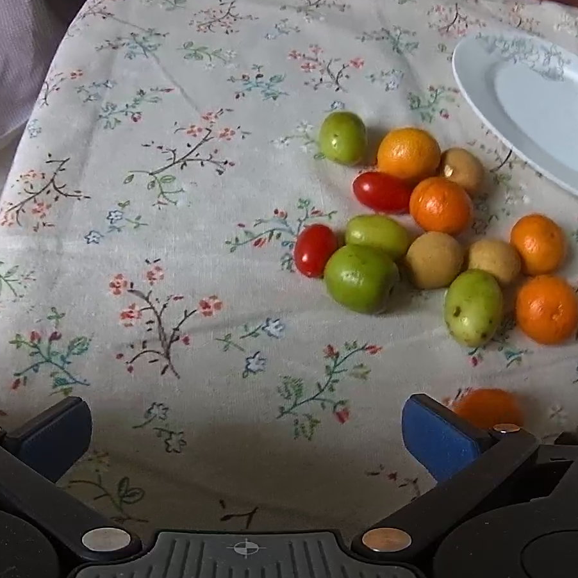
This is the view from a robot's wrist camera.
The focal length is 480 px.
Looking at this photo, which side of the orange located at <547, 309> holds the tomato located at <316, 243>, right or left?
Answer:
Left.
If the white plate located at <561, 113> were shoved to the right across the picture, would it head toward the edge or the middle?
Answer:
The edge.
